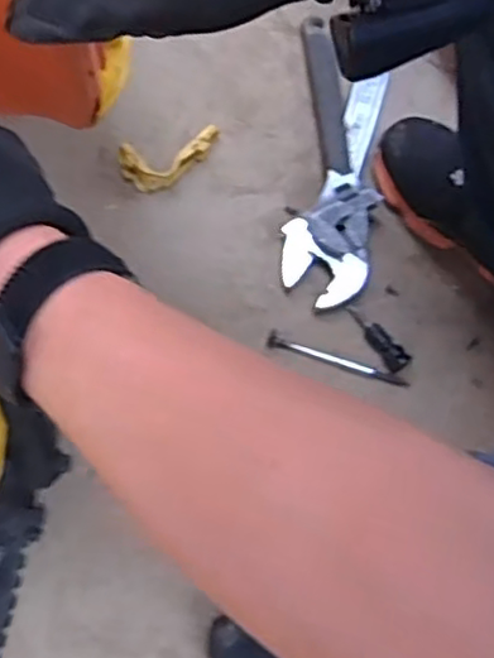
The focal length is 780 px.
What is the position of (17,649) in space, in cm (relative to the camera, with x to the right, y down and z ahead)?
(-19.4, 26.9, 66.2)

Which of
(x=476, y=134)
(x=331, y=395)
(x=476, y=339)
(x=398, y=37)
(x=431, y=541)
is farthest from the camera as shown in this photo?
(x=476, y=339)

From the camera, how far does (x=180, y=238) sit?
79.1 cm

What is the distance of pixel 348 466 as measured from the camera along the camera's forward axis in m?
0.203

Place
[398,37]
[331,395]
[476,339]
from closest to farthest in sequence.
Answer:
[331,395]
[398,37]
[476,339]

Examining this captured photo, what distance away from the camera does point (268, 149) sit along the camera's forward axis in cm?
82.5

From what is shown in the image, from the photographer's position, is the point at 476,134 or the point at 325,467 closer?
the point at 325,467

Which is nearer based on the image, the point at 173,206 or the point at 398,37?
the point at 398,37

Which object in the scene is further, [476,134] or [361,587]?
[476,134]

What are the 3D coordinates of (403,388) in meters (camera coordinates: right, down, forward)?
(0.151, 0.057, 0.753)

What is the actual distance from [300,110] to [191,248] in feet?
0.639

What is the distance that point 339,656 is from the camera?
195mm

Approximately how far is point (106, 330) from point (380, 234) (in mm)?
587

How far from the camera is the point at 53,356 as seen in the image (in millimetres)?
263

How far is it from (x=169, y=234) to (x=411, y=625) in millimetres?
640

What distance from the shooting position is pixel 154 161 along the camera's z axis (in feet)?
2.688

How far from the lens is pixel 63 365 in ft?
0.849

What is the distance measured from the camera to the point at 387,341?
0.752 metres

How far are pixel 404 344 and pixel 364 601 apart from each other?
1.940 feet

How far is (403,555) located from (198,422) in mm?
68

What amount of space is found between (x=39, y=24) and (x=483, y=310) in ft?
1.864

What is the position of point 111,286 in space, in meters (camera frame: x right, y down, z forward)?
(-0.047, -0.015, 0.271)

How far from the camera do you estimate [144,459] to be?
234mm
